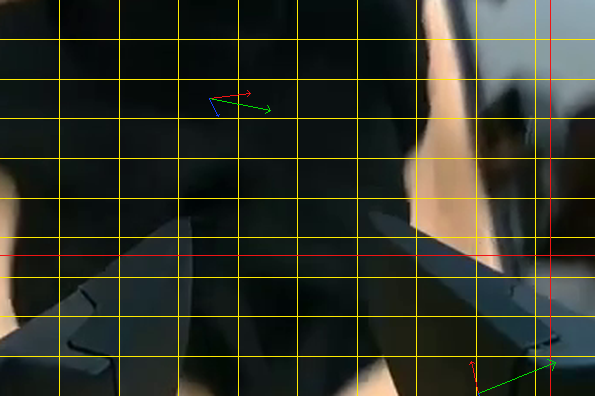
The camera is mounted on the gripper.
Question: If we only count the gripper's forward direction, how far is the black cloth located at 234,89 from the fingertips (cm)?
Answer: around 20.2 cm

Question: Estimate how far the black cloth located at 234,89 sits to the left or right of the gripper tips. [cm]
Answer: 0.4 cm left

